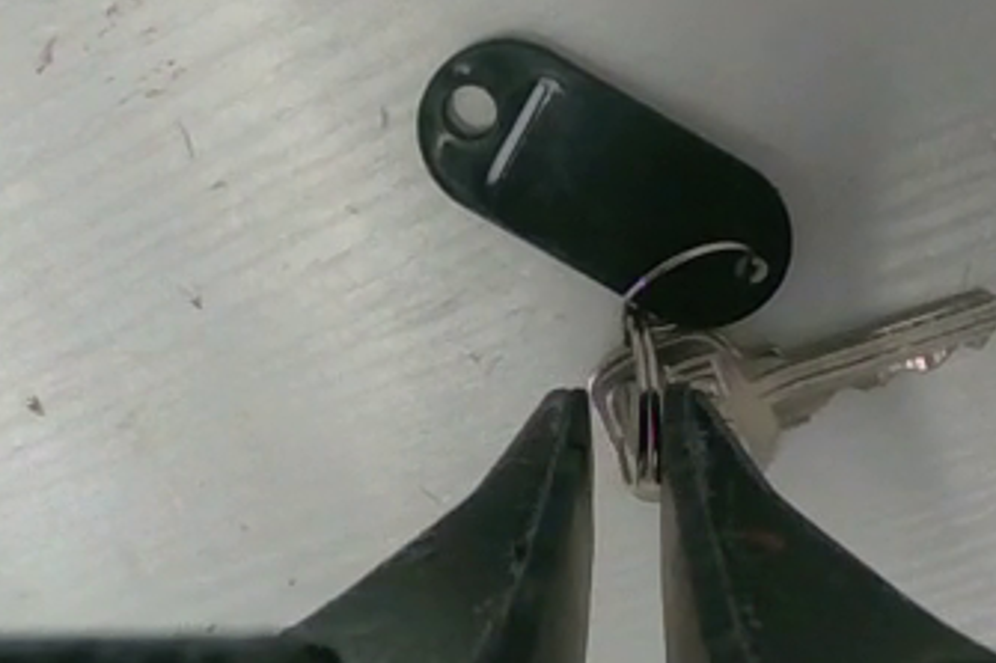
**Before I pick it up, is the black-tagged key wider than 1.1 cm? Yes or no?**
yes

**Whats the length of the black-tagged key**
It's 4.9 cm long.

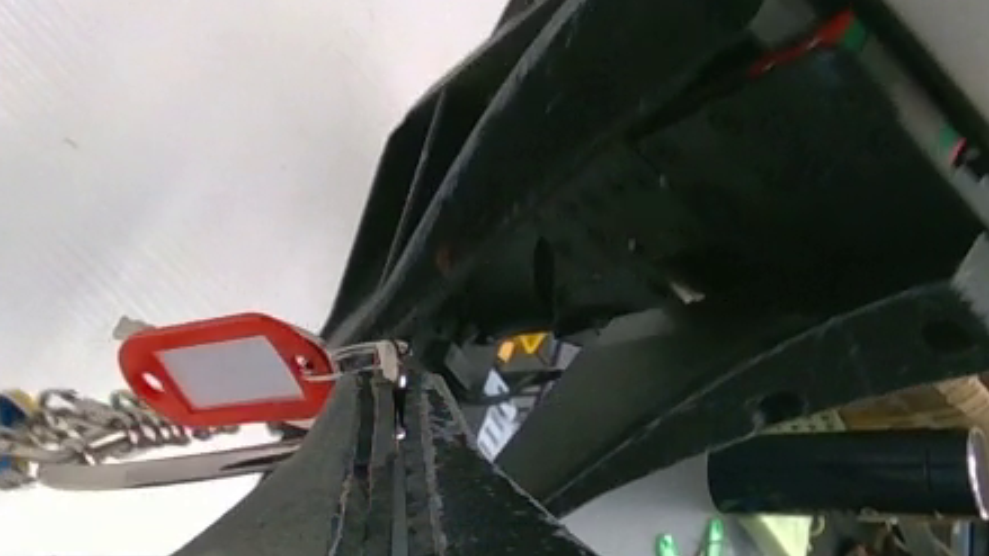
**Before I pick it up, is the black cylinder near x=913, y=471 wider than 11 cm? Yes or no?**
no

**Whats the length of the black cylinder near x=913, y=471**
It's 21.2 cm long.

